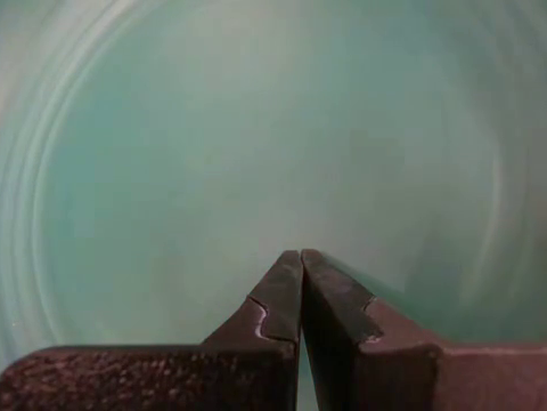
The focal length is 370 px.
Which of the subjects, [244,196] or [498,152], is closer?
[498,152]

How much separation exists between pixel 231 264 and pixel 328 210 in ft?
0.112

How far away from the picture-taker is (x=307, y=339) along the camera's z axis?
9.3 cm

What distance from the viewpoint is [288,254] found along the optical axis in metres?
0.102

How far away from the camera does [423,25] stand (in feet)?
0.358

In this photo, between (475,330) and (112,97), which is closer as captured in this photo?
(475,330)

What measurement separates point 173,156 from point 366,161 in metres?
0.065

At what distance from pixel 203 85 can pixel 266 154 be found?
1.41 inches

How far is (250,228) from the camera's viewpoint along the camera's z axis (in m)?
0.116

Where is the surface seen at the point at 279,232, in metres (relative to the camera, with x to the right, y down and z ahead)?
(0.002, 0.008, 0.113)

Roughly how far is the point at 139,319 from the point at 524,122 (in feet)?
0.415

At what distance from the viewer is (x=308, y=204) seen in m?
0.111

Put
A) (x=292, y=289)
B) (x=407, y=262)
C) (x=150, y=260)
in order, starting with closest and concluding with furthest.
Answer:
(x=292, y=289) < (x=407, y=262) < (x=150, y=260)

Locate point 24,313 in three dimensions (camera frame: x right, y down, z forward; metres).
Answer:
(-0.091, 0.039, 0.136)

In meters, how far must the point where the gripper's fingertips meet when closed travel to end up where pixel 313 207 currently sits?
0.018

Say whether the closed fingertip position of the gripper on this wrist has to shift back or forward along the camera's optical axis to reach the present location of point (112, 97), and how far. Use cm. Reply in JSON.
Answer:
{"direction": "forward", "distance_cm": 3.2}

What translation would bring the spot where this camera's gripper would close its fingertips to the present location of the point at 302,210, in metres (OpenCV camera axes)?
(-0.003, -0.017, 0.002)

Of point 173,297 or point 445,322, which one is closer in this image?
point 445,322

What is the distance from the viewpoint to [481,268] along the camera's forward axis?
94 millimetres

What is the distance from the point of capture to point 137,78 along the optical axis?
139mm

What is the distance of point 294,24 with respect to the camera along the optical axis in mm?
122

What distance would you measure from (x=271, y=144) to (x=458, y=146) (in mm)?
54

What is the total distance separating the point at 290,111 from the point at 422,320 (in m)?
0.072

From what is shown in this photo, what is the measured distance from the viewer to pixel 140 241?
0.418 ft

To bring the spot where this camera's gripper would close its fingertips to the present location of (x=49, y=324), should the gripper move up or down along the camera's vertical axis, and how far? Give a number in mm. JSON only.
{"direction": "down", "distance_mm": 24}

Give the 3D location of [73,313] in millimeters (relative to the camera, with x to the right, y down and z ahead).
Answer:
(-70, 37, 129)

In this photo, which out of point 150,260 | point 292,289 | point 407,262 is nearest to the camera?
point 292,289
